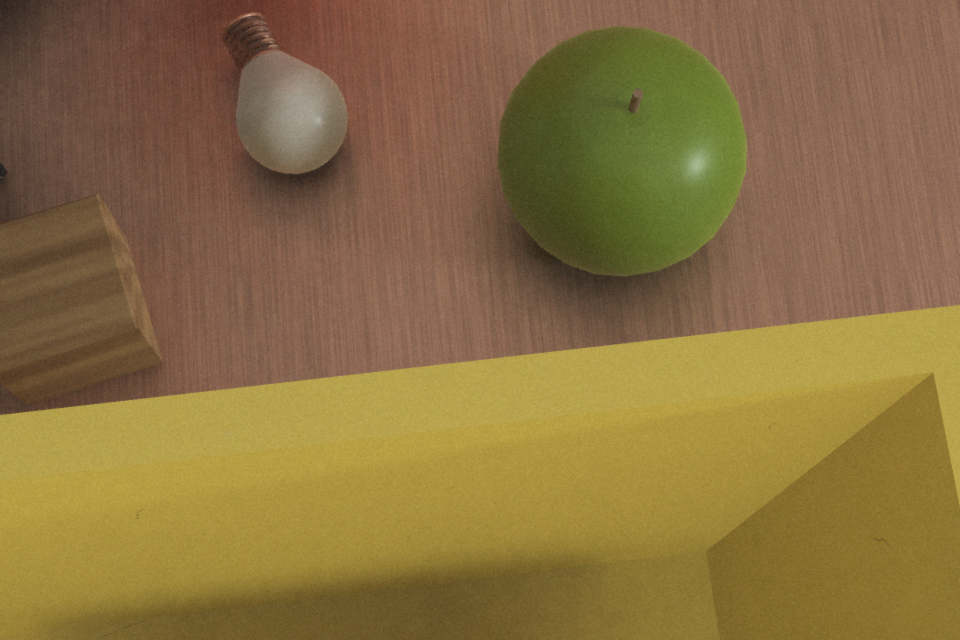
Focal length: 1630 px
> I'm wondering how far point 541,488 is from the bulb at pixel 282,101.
186 mm
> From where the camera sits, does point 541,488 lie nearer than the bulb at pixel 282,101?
yes
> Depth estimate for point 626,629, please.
439 mm
